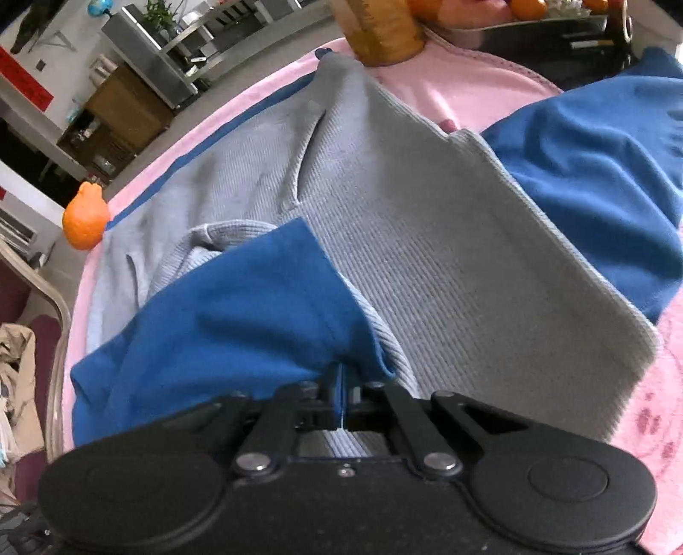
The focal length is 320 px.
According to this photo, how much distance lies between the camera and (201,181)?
301 mm

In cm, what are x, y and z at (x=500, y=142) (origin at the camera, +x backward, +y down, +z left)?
(-16.2, -9.3, -9.3)

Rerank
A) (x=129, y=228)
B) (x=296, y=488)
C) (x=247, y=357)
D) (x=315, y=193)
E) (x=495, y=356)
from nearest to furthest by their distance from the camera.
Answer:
(x=296, y=488), (x=495, y=356), (x=247, y=357), (x=315, y=193), (x=129, y=228)

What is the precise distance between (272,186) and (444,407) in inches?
9.03

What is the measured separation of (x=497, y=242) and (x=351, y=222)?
9.4 centimetres

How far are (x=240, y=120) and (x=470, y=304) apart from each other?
35.4cm

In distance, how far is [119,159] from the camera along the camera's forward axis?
174.8 cm

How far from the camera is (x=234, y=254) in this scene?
175 millimetres

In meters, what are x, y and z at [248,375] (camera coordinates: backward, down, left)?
(-0.153, 0.041, 0.051)

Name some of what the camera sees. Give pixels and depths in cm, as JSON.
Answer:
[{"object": "juice bottle", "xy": [379, 30], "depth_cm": 24.4}, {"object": "grey ribbed sweater", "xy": [406, 238], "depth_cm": 18.1}, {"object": "orange", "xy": [86, 217], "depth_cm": 37.4}, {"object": "pink blanket", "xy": [456, 86], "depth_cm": 22.8}]

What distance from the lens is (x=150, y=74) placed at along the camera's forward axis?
1.413 metres

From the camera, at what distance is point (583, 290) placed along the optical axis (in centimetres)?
11.2

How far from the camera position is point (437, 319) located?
155mm

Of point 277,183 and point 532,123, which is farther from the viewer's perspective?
point 277,183

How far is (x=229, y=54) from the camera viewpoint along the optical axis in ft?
5.037

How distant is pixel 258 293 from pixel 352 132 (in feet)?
0.510

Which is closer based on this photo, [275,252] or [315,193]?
[275,252]

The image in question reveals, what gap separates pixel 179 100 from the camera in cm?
168.3
